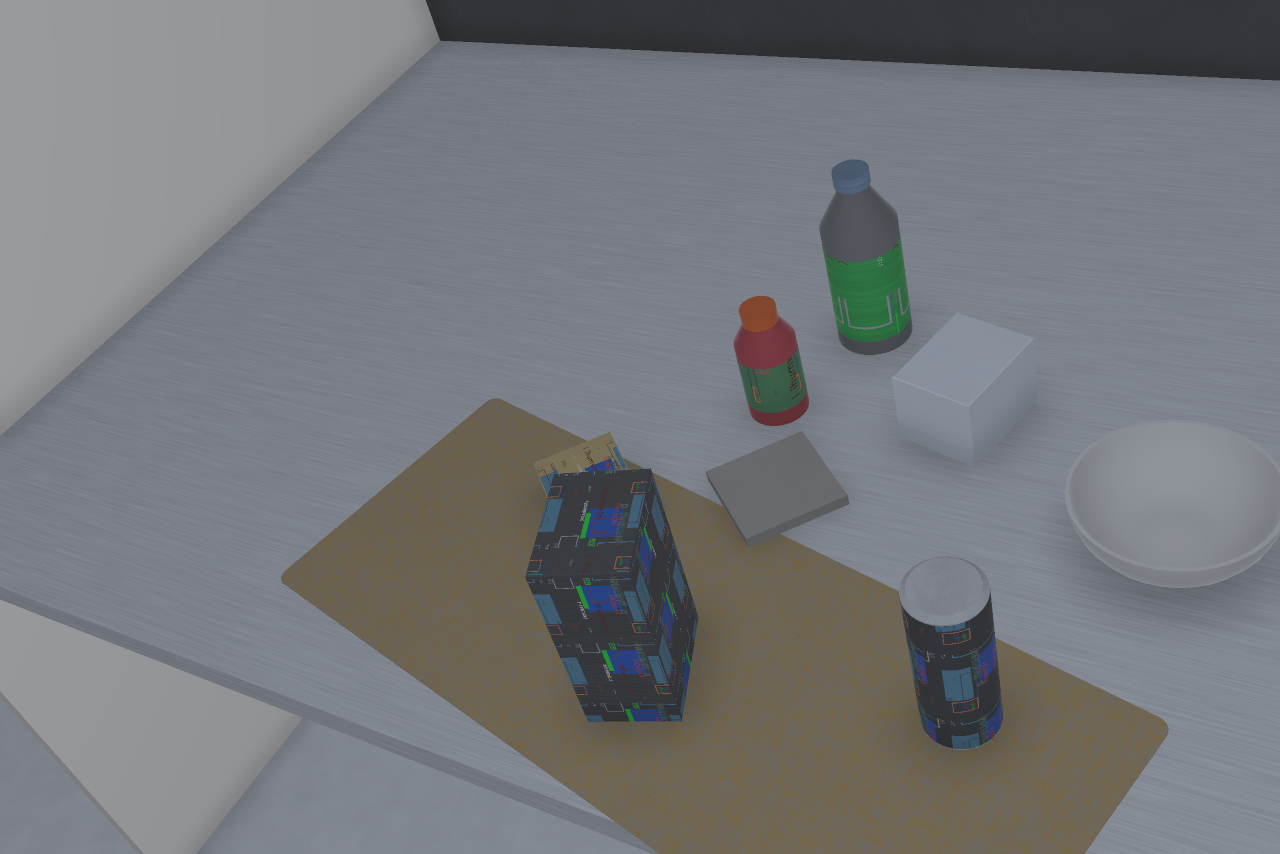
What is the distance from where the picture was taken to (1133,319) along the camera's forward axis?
45.18 inches

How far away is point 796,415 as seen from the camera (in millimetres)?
1151

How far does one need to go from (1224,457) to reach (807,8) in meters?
0.797

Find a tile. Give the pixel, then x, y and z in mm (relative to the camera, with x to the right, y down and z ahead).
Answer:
[776,488], at (107, 48, 1086)

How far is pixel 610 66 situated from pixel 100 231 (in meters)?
0.633

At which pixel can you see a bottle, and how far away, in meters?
[770, 364], 1.110 meters

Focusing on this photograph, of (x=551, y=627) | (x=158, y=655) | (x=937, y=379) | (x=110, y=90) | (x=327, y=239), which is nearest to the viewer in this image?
(x=551, y=627)

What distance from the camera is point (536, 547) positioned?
0.888 metres

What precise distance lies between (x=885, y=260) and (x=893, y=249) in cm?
1.1

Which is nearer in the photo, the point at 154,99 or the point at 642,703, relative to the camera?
the point at 642,703

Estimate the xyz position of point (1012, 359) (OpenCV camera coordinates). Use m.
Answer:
(0.283, -0.051, 1.050)

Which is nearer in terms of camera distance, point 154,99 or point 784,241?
point 784,241

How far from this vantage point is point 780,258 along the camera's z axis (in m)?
1.327

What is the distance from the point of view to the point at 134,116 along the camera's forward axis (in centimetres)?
148.8

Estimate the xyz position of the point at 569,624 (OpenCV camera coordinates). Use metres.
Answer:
(-0.046, 0.128, 0.898)

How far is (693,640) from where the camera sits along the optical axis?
1000 millimetres

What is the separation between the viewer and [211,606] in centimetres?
115.4

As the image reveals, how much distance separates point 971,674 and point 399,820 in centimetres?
108.0

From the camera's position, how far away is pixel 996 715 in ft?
2.867
